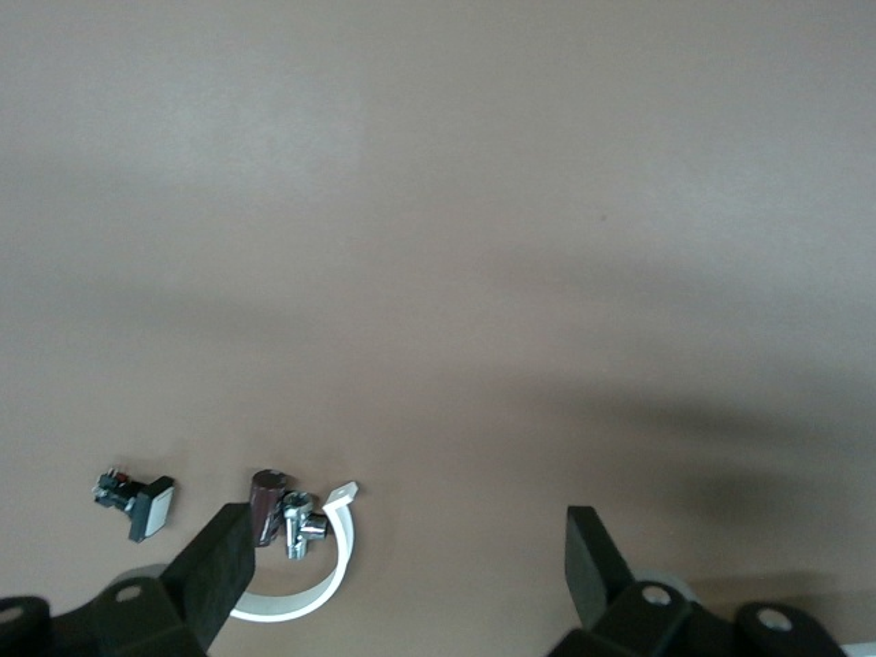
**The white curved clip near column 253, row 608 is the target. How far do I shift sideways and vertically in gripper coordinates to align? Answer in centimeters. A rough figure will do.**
Shift 17 centimeters to the left and 22 centimeters down.

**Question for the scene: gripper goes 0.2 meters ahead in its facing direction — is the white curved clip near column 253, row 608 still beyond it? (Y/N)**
Y

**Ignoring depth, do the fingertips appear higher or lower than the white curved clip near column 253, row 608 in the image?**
The fingertips are higher in the image.

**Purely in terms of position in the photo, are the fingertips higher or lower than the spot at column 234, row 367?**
The fingertips are lower in the photo.

